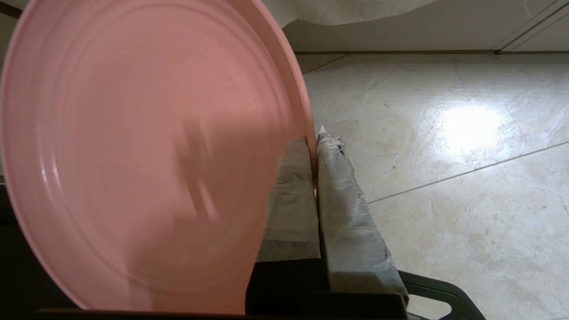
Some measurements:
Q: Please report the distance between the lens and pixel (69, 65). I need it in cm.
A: About 17.9 cm.
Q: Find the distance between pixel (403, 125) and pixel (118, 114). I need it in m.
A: About 0.570 m.
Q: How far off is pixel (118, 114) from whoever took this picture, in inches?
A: About 7.5 in.
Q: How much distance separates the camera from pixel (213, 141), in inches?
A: About 7.0 in.
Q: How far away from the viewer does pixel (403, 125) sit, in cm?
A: About 62.9 cm.
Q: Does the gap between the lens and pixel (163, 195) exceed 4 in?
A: Yes.
